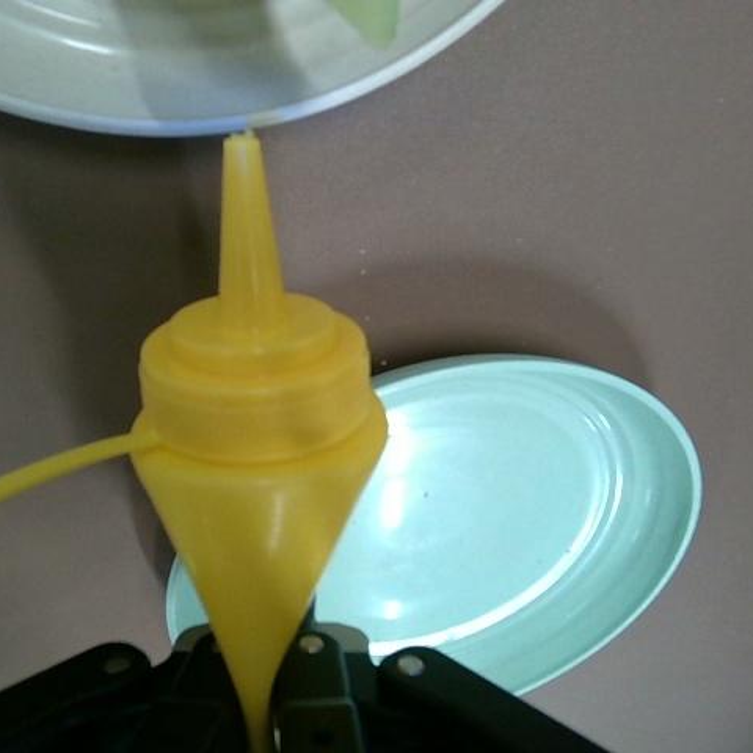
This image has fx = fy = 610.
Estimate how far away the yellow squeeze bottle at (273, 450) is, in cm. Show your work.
True size: about 4.1 cm
Opposite edges: (143, 403), (364, 484)
Size in the image = sqrt((364 - 143)^2 + (484 - 403)^2) = 235 px
Distance from the camera = focal length * true size / size in the image = 610 * 4.1 / 235 = 10.6 cm
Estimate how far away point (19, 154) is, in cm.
14.4
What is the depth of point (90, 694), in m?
0.101
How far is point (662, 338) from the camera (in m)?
0.214
